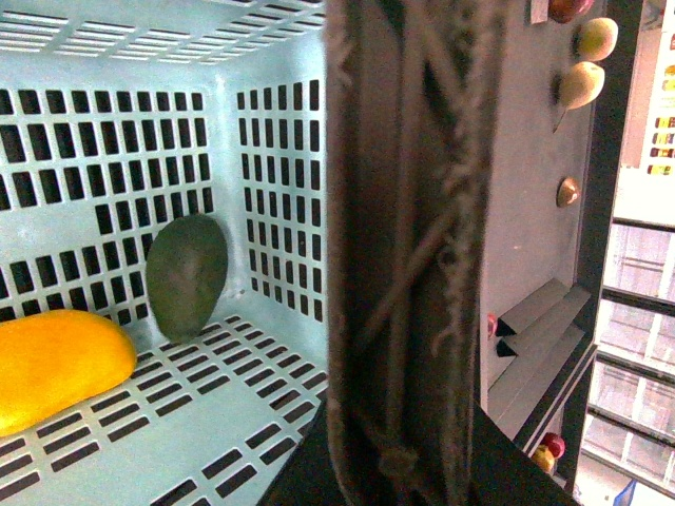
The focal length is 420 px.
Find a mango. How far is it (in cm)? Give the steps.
Position in the image: (53, 364)
Endpoints: (48, 312), (70, 406)
Span in the image = sqrt((70 - 48)^2 + (406 - 312)^2) = 97 px
Physical span ≈ 6.0 cm
Depth = focal length * physical span / span in the image = 420 * 6.0 / 97 = 26.0 cm
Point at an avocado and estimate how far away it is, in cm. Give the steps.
Position in the image: (187, 276)
Endpoints: (187, 216), (187, 342)
Span in the image = 342 - 216 = 126 px
Physical span ≈ 9.6 cm
Depth = focal length * physical span / span in the image = 420 * 9.6 / 126 = 32.0 cm
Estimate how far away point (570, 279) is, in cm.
138.5
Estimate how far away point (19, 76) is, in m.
0.234
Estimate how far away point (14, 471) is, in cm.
22.6
